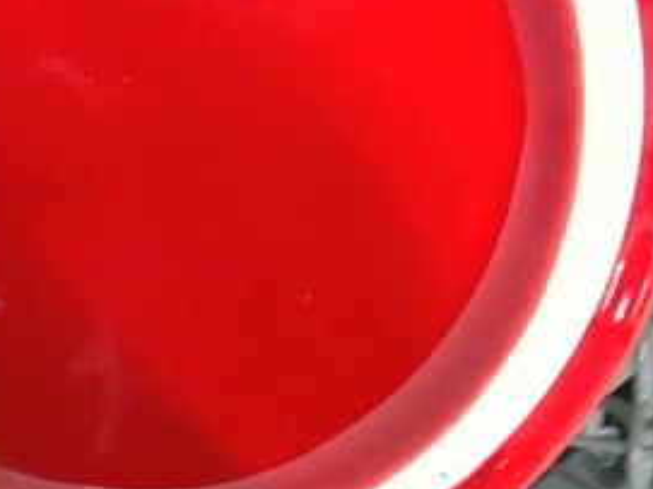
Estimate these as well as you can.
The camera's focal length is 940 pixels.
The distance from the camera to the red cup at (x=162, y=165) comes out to 0.087 m.
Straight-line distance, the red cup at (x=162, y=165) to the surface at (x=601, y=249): 0.040 m.
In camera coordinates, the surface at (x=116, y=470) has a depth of 0.085 m.
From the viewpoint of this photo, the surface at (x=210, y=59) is 0.088 m away.
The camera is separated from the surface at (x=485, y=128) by 0.091 m.
